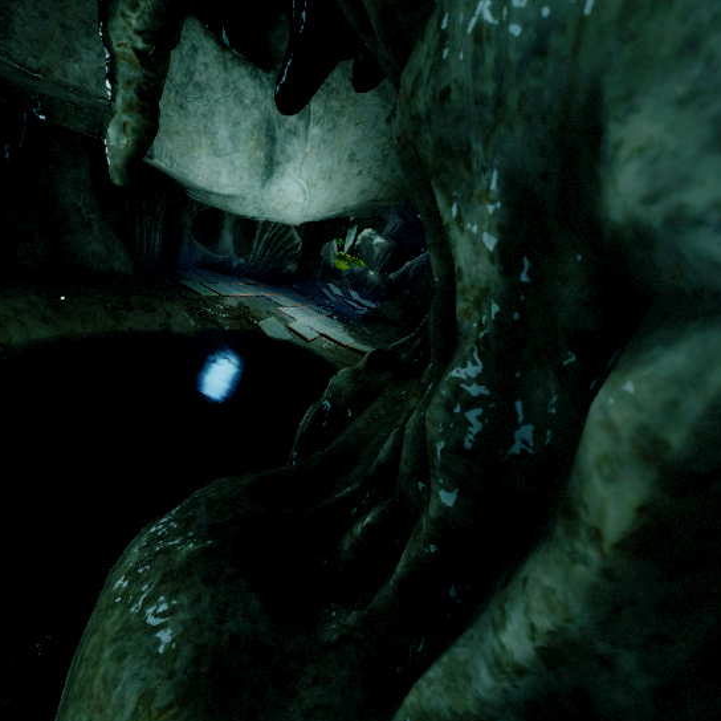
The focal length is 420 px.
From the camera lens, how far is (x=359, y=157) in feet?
21.3

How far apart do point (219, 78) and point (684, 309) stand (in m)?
6.08

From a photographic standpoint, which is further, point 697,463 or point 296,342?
point 296,342

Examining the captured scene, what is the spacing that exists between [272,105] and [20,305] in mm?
4408

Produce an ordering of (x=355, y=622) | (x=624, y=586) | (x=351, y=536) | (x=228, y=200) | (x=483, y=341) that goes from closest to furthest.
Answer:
(x=624, y=586), (x=483, y=341), (x=355, y=622), (x=351, y=536), (x=228, y=200)

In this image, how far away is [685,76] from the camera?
0.41 metres

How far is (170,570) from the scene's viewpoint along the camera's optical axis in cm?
109

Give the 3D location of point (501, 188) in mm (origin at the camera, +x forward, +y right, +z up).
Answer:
(668, 210, 257)

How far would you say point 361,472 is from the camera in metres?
1.73

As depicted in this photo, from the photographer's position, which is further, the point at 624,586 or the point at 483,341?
the point at 483,341

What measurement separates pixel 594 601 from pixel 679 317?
332mm

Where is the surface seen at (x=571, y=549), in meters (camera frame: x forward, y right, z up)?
(0.51, 0.25, -0.23)

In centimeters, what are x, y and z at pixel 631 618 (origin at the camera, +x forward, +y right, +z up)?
(50, 31, -30)

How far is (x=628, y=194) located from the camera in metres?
0.44

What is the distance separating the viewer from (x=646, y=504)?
0.44m

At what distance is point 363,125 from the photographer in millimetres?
6201

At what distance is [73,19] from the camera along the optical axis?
4.03 metres

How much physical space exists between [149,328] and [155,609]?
7.61 meters

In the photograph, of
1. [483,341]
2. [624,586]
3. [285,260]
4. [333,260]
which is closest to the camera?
[624,586]

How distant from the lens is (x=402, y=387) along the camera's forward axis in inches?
116

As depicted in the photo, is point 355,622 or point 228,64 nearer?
point 355,622

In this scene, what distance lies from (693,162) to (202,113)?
6.09 m

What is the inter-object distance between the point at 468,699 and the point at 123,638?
810 mm
